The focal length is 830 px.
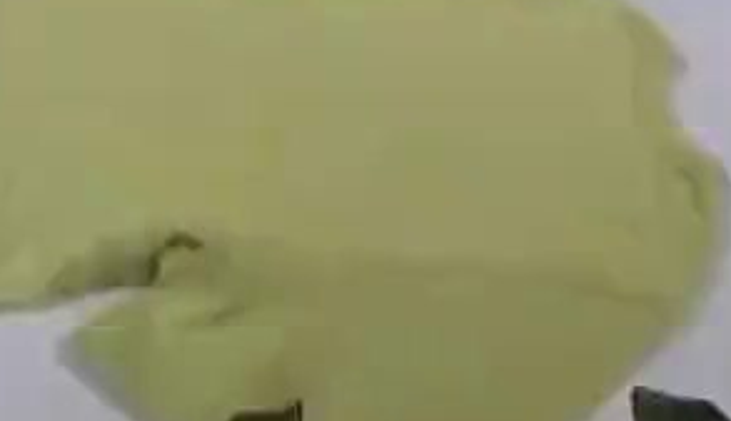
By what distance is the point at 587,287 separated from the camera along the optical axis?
1.084 feet

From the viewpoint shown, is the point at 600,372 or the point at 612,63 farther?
the point at 612,63

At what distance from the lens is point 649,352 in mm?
302

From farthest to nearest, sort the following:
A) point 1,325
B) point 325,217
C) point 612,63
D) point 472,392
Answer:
point 612,63, point 325,217, point 1,325, point 472,392

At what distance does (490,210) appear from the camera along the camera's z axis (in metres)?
0.378

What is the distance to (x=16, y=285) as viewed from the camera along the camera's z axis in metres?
0.339

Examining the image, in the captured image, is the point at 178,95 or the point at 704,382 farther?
the point at 178,95

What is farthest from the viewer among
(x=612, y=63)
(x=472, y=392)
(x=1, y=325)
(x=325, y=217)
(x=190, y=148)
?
(x=612, y=63)

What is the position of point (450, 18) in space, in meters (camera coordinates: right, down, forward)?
(0.059, -0.130, 0.566)

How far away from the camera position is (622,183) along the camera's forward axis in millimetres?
397

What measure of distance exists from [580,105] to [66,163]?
272mm

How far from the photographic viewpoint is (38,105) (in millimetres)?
463

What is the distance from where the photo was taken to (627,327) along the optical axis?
31.2 cm

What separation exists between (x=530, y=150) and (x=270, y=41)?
19.6 cm

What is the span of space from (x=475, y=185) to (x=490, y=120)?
0.066m

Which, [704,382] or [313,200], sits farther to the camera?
[313,200]

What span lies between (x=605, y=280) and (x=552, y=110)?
0.150 meters

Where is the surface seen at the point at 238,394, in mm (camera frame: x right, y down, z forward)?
(-43, 63, 287)

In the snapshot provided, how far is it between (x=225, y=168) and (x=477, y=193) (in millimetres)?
122

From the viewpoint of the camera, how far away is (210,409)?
0.282 m

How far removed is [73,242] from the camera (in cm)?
36.2

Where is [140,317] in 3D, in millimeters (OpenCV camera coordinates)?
(-84, 41, 321)

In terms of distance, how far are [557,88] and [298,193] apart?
182 mm
